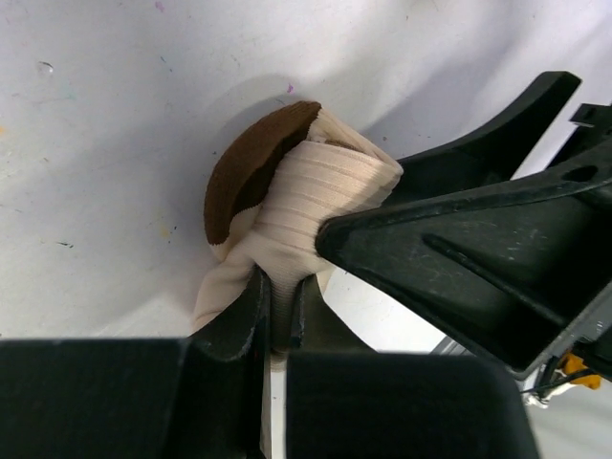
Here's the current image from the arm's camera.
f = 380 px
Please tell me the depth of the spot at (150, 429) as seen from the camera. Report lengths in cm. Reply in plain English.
About 3.0 centimetres.

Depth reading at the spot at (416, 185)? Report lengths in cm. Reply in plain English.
Looks like 17.4 centimetres.

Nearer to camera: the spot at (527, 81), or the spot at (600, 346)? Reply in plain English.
I'd say the spot at (527, 81).

